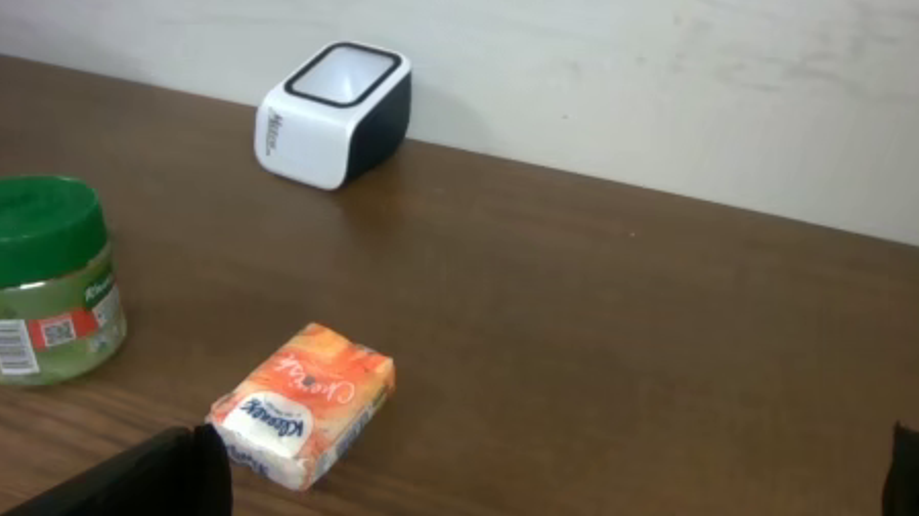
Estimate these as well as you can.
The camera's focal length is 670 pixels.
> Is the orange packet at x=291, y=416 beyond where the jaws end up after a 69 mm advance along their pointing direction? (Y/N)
Y
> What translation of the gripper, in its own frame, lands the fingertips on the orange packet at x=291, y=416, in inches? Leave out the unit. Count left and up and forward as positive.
+4.3, -5.0, +6.2
